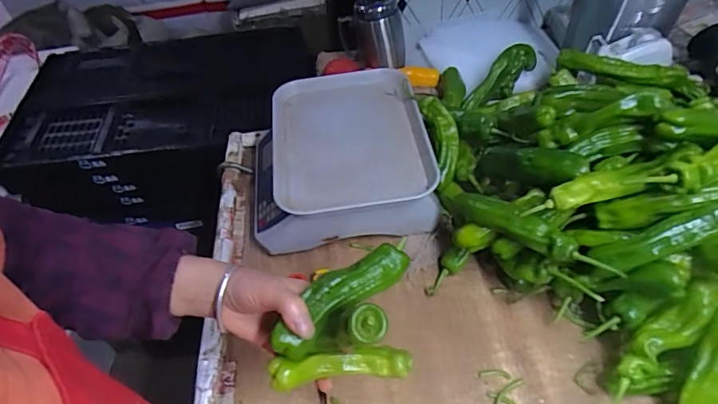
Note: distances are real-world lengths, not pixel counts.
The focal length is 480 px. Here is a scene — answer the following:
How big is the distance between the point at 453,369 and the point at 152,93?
0.893 metres

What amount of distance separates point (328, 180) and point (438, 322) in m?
0.240

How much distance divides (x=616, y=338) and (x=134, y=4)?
90.77 inches

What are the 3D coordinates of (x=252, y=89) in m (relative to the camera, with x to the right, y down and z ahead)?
(-0.216, -0.229, 0.969)

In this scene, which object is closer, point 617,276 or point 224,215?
point 617,276

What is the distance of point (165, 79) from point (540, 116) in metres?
0.857

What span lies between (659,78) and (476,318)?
499mm

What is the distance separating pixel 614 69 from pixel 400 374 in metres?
0.622

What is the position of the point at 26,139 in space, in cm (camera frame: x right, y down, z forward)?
(-68.3, -12.9, 98.1)

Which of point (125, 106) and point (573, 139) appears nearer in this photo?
point (573, 139)

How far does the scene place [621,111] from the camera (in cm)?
55.7

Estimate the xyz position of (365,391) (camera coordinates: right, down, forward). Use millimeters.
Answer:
(8, 221, 555)

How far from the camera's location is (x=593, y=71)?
0.774 metres

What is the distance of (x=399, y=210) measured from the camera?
0.626m

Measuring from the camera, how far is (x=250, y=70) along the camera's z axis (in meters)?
0.986

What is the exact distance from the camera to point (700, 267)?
0.509m

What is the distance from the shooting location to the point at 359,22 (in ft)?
2.943

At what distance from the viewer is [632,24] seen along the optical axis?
2.815 feet

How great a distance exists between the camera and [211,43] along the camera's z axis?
1.128 m

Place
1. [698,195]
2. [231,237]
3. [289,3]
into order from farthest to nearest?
1. [289,3]
2. [231,237]
3. [698,195]

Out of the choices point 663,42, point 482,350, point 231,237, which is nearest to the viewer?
point 482,350

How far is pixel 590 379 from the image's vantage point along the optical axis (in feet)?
1.789

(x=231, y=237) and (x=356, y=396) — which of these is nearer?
(x=356, y=396)
